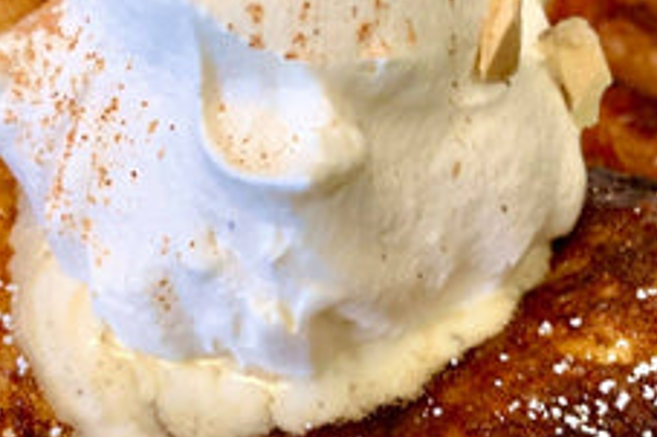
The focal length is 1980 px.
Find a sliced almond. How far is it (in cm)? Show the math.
Position in the image: (577, 68)
Endpoints: (565, 21), (591, 122)
Size in the image = sqrt((591 - 565)^2 + (122 - 21)^2) = 104 px
Real size ≈ 1.2 cm
Depth = focal length * real size / size in the image = 1980 * 1.2 / 104 = 22.8 cm
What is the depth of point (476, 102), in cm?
21.5
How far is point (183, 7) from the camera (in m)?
0.198
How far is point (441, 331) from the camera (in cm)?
22.1
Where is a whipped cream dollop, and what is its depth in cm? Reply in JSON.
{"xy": [270, 146], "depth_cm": 20.1}
